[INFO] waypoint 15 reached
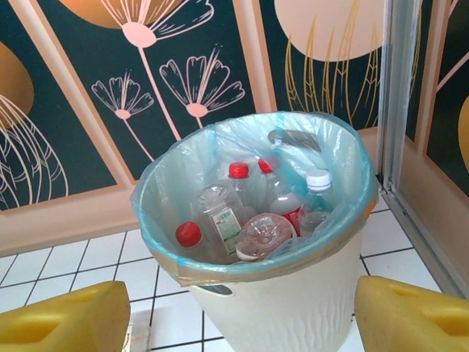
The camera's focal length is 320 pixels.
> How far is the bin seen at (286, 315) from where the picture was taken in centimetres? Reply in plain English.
It's 33.0 cm away.
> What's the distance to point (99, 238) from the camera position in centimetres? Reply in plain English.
Depth: 78.3 cm.
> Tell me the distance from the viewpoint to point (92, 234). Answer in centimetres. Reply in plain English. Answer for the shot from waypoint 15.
80.0 cm.
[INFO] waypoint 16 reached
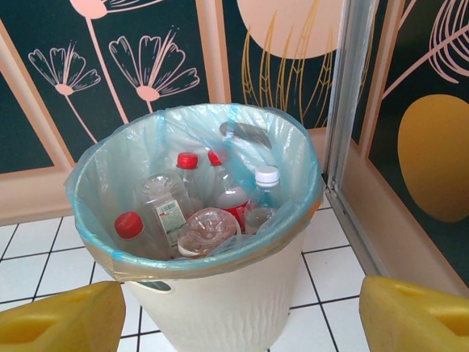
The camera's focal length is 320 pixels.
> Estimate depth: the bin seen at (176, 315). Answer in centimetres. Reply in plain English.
That's 32.8 cm.
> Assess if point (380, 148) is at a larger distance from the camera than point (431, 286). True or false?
true
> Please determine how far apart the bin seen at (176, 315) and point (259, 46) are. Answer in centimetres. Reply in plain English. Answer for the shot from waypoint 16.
Estimated: 46.8 cm.
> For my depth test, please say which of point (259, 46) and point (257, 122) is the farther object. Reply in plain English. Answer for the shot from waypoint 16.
Point (259, 46), it's more distant.
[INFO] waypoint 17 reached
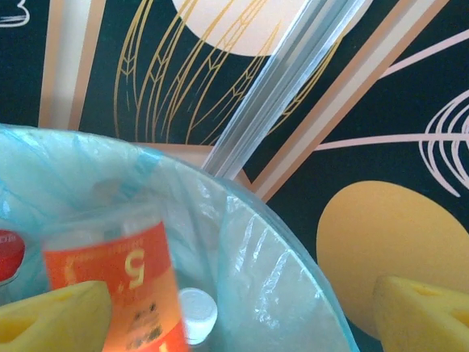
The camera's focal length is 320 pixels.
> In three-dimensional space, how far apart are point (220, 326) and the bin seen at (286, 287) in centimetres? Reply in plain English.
Around 5.9 cm.
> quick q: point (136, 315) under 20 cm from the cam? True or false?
true
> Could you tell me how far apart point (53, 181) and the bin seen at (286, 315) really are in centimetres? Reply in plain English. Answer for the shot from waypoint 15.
I'd say 63.3 cm.
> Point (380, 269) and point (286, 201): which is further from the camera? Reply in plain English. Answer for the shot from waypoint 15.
Point (380, 269) is the farther one.
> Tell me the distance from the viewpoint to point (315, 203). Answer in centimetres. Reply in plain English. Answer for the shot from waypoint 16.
Roughly 30.2 cm.
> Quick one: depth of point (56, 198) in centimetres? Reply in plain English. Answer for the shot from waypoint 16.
Depth: 73.7 cm.
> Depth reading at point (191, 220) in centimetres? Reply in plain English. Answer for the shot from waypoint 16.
The depth is 30.3 cm.
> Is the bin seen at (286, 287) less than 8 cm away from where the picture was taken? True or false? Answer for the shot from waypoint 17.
false
